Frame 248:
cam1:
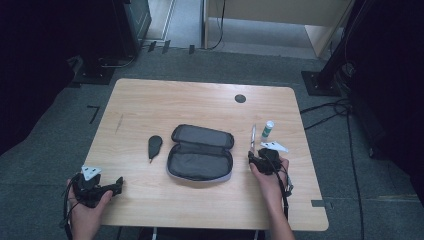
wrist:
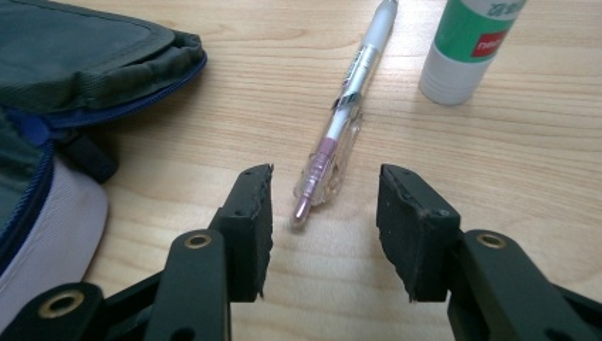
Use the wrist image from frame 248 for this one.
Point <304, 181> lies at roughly 12.5 cm from the camera.
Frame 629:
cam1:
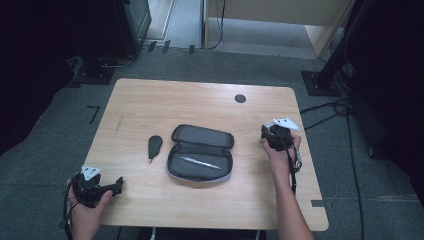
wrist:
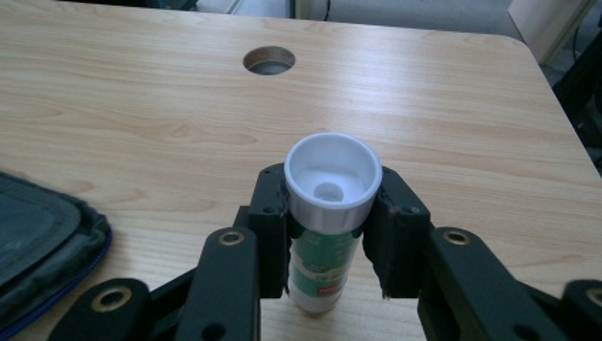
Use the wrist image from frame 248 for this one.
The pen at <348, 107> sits 13.8 cm from the camera.
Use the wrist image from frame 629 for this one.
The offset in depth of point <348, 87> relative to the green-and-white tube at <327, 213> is 18.5 cm.
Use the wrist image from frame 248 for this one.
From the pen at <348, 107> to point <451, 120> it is 4.8 cm.
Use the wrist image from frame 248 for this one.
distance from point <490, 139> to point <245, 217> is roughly 11.7 cm
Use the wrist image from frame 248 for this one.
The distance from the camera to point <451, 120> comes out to 14.0 cm.
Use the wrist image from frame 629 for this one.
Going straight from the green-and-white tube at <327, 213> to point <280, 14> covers 172.5 cm.
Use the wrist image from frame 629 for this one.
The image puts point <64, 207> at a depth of 17.1 cm.
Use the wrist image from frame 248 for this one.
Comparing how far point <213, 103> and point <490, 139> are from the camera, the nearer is point <490, 139>.
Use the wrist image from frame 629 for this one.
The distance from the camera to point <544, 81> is 27.0 cm.
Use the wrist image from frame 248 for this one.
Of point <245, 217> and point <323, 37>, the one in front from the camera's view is point <245, 217>.
